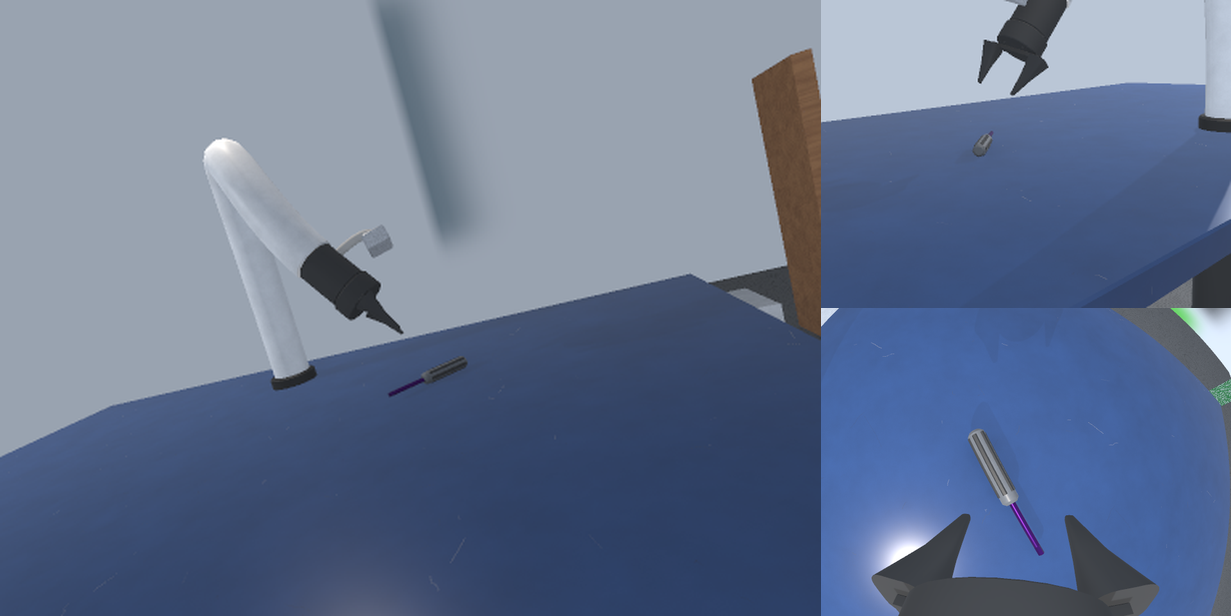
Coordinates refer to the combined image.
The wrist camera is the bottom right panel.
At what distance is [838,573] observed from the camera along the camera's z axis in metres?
0.134

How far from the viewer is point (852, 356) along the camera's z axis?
7.17 inches

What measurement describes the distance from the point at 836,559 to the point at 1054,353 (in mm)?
366

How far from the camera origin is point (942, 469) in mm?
191

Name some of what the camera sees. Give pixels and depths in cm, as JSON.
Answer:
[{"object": "screwdriver", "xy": [999, 479], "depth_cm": 18.7}]

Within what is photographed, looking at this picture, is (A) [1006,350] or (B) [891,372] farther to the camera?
(A) [1006,350]

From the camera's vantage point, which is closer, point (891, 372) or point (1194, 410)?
point (891, 372)

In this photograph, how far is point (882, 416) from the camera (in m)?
0.183

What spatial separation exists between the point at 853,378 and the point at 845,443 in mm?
84

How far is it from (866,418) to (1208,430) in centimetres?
63.0

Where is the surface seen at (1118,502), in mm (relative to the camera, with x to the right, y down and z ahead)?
(114, 50, 237)

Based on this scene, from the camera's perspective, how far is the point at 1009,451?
8.43 inches

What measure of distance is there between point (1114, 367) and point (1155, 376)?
112 mm

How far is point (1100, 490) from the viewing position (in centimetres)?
23.4

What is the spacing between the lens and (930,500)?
182 millimetres

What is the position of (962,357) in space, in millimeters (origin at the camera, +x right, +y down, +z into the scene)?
(-78, -126, 223)

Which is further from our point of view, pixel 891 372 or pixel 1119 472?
pixel 1119 472

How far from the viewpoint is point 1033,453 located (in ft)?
0.724
